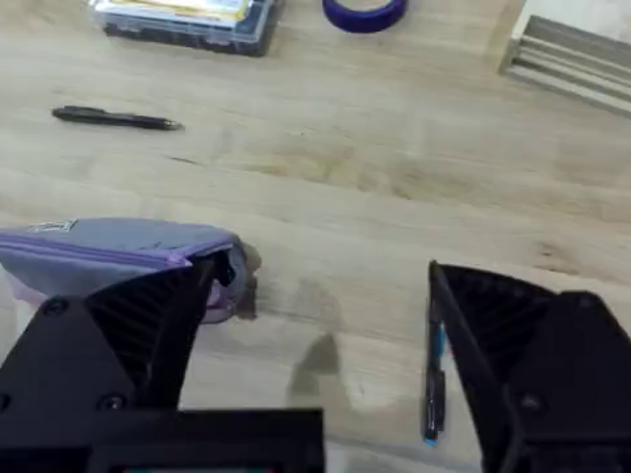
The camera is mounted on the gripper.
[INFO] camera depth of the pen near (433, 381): 15.7 in
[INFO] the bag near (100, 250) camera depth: 14.7 in
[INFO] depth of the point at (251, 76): 20.5 in
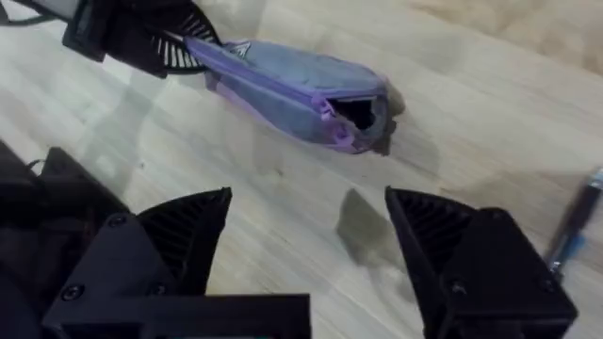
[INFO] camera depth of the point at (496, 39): 11.9 in
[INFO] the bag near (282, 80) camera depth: 11.6 in
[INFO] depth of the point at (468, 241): 4.9 in
